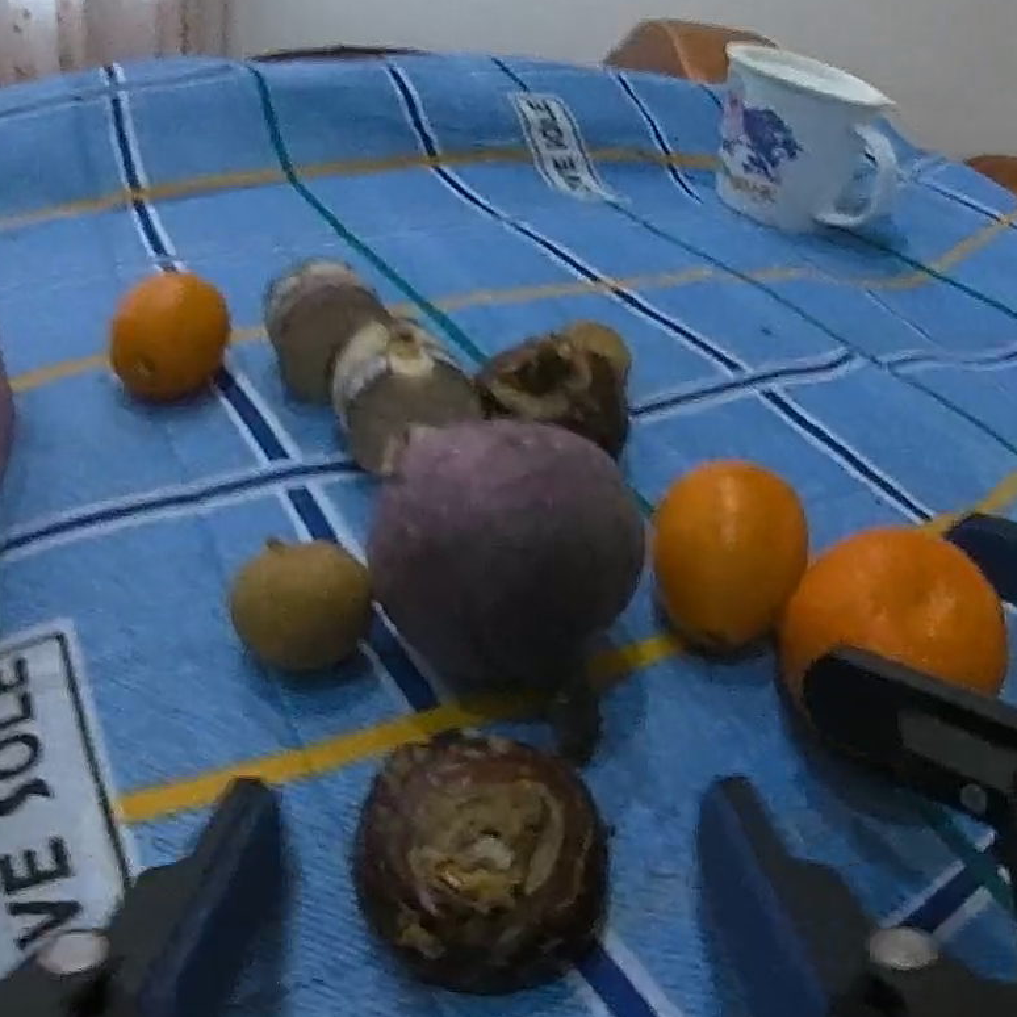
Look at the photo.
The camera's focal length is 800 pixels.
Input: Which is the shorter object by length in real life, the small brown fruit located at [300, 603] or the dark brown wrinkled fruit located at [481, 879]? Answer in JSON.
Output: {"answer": "small brown fruit"}
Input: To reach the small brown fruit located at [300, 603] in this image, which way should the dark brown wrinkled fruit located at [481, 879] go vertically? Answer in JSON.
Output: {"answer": "up"}
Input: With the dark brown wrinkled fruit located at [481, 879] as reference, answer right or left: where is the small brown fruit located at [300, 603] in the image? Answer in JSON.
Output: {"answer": "left"}
